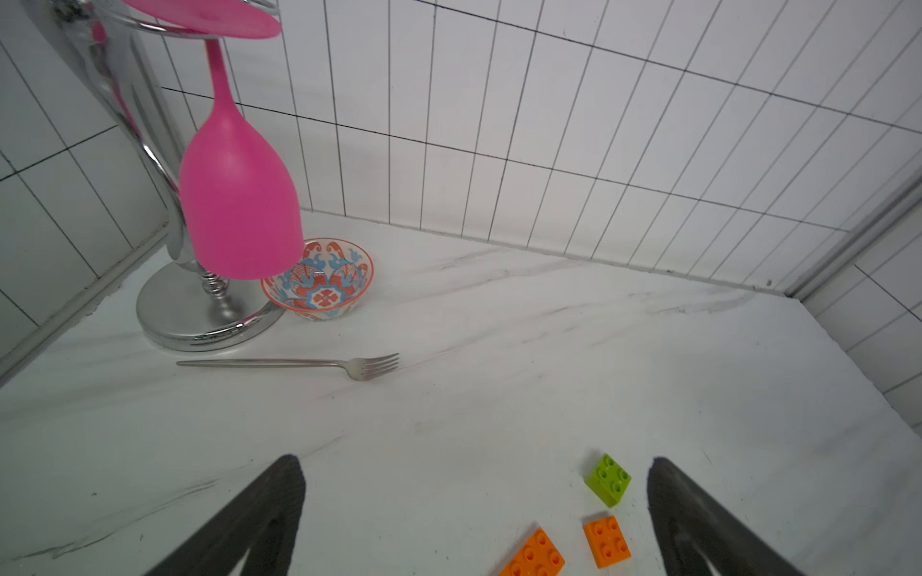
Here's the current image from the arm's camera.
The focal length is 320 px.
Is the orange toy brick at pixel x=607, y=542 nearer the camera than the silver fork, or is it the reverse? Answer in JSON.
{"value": "orange toy brick"}
